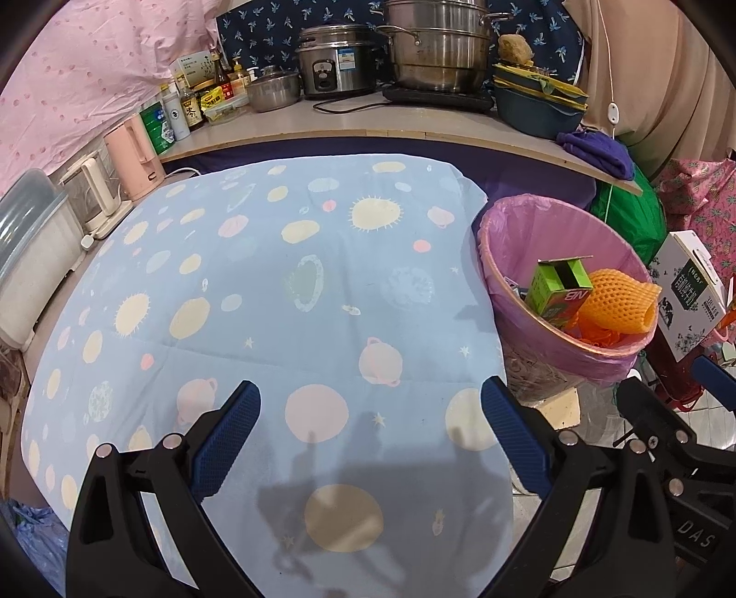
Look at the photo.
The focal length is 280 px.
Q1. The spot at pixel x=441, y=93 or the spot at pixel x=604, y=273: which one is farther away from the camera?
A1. the spot at pixel x=441, y=93

